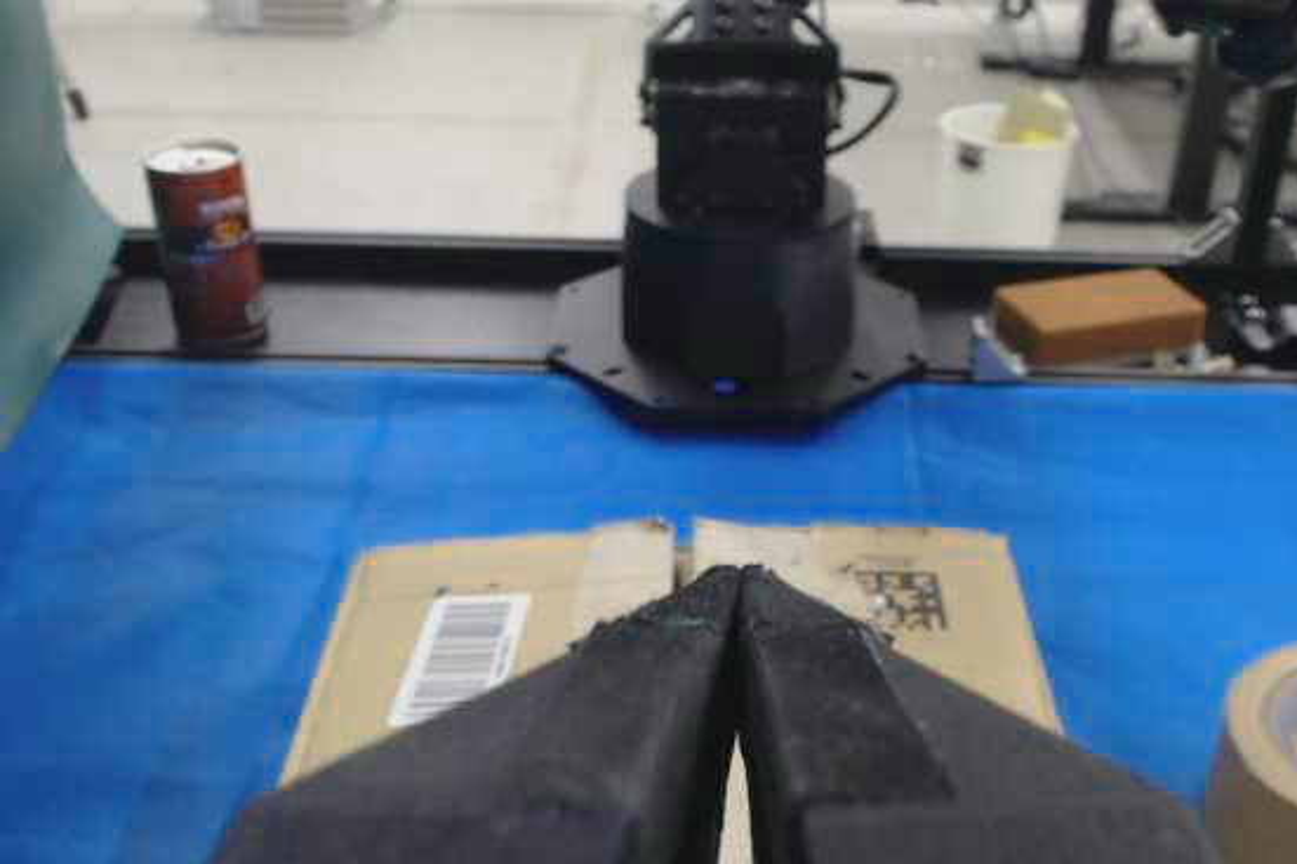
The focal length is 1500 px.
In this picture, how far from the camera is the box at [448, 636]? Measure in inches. I'd say 17.5 in.
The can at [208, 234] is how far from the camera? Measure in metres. 0.848 m or so.
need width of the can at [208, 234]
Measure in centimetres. Just about 5.4 cm.
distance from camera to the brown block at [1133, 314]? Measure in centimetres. I'd estimate 85.2 cm.
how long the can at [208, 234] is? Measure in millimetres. Around 122 mm long.
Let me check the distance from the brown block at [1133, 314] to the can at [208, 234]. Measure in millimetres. The distance is about 527 mm.
